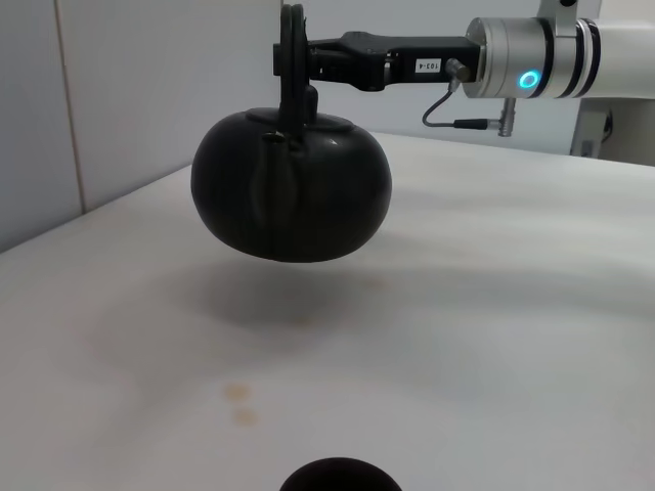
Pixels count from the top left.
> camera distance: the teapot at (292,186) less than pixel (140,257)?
Yep
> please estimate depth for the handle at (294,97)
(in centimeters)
34.7 cm
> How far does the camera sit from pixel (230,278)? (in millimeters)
466 mm
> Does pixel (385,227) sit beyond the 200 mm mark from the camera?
Yep
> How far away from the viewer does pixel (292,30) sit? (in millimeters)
337 mm
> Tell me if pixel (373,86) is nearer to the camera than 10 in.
Nope
